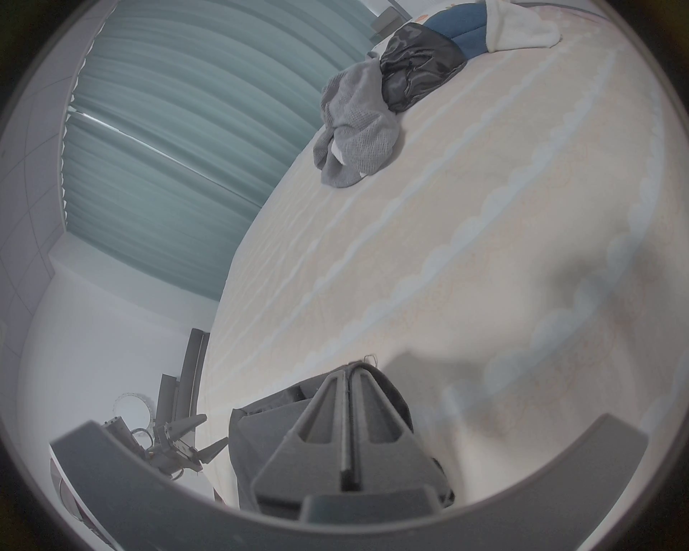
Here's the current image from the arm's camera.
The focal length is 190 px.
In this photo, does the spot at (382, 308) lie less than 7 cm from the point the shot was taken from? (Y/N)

N

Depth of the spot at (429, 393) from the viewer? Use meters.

Roughly 0.089 m from the viewpoint.

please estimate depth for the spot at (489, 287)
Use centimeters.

About 8.6 cm.

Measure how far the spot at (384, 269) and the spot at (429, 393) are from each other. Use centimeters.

approx 9.5 cm

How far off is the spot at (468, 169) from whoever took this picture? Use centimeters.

It's roughly 11.9 cm from the lens.

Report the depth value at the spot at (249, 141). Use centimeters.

The camera is 107.4 cm from the spot at (249, 141).

